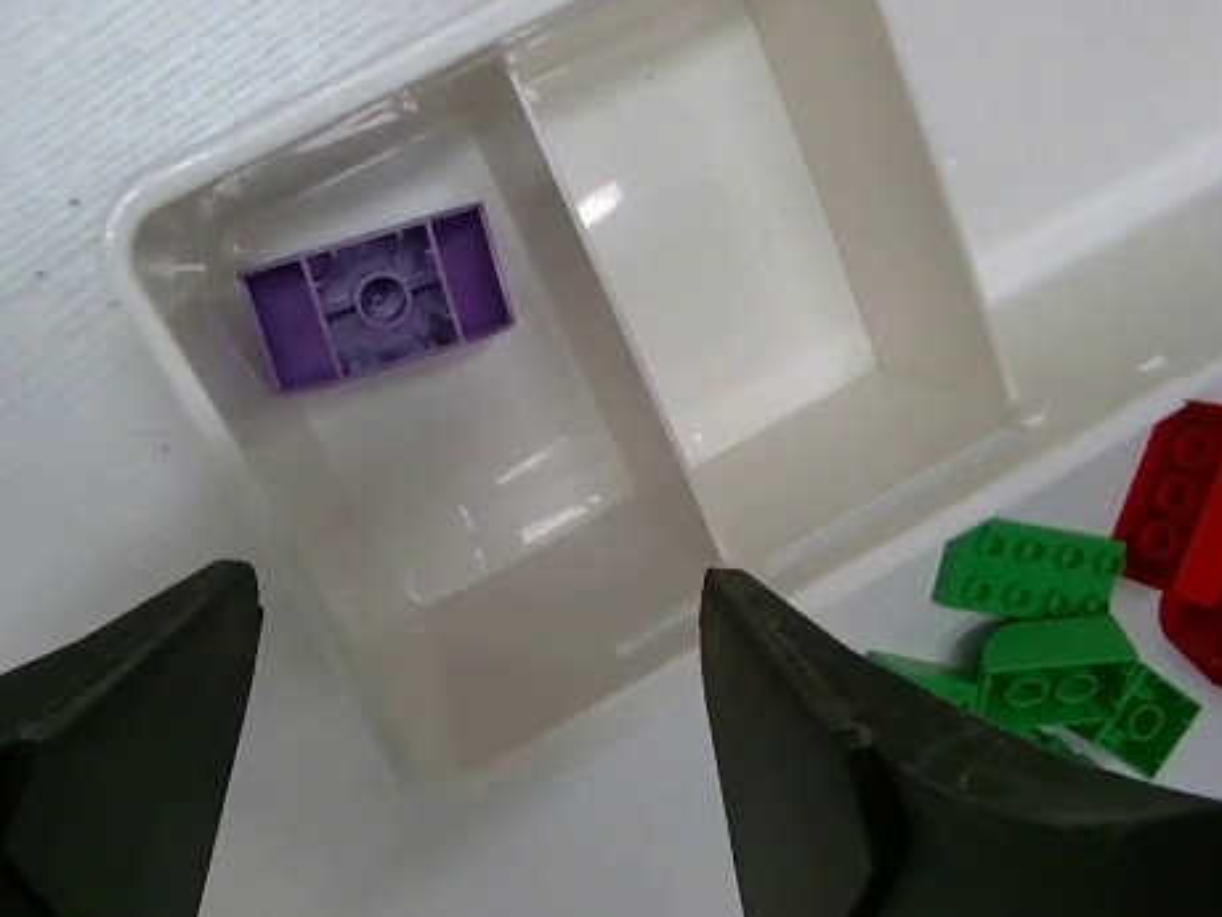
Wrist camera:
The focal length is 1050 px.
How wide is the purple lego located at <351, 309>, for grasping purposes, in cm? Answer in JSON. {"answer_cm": 3.0}
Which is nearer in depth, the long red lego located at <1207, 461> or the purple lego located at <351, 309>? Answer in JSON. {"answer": "purple lego"}
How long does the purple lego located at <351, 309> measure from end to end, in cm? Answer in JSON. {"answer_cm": 6.0}
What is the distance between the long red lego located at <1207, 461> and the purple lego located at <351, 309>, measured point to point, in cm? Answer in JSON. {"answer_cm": 28.0}
